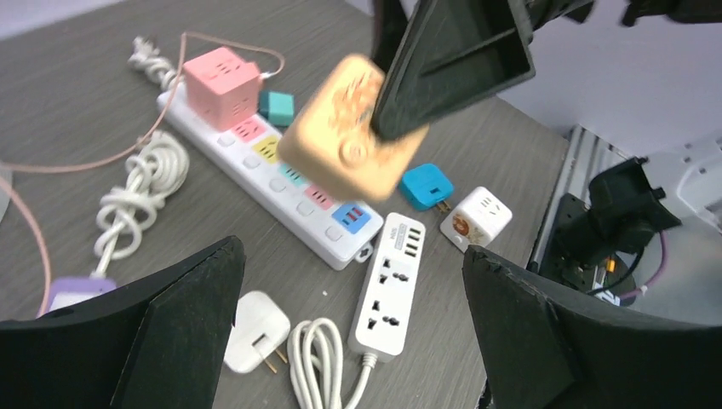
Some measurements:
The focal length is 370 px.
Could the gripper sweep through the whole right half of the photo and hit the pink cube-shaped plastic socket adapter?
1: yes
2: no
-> 2
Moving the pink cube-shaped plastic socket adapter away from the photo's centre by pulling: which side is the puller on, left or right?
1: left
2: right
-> 1
